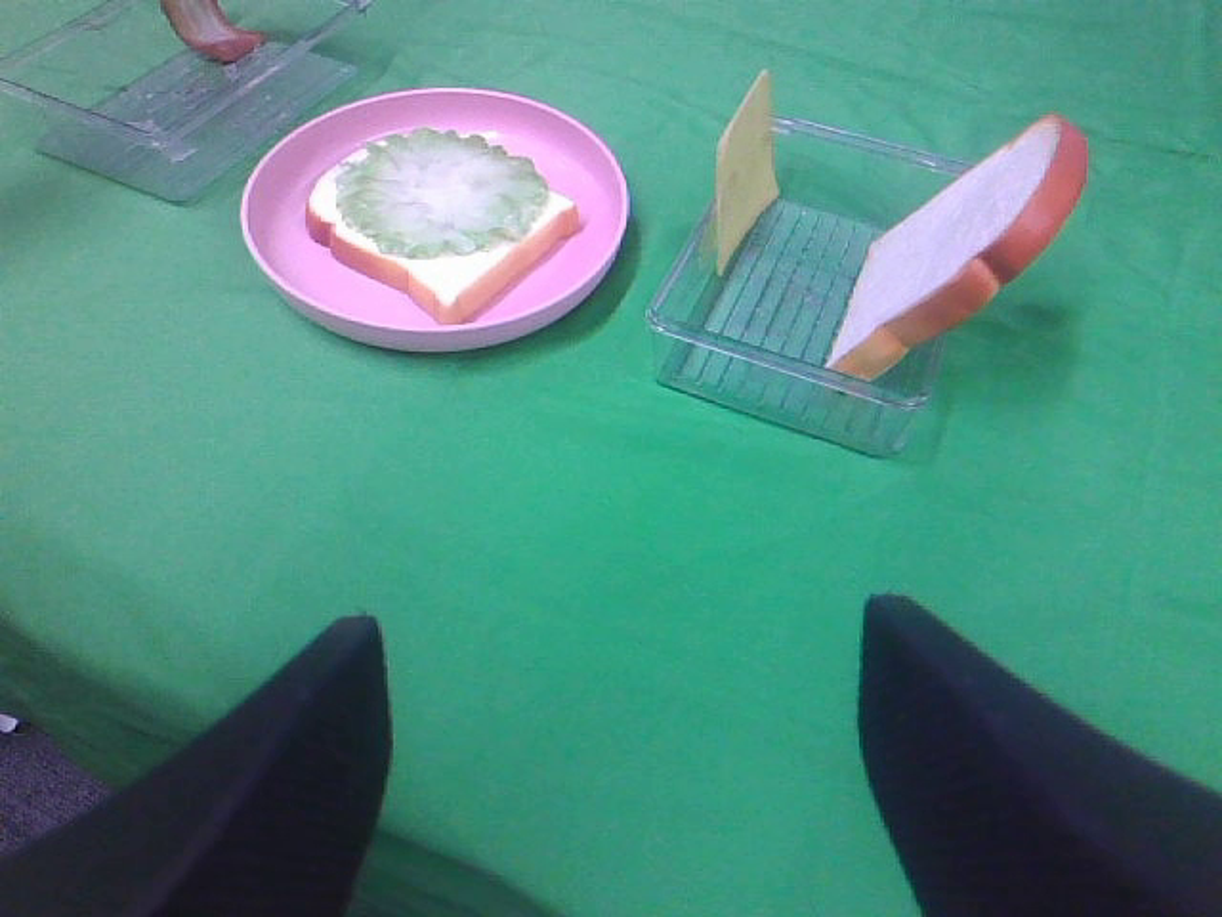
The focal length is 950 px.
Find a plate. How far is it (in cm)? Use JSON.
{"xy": [337, 297], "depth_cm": 49.7}
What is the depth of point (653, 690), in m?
0.372
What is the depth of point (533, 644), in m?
0.382
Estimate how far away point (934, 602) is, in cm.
40.3
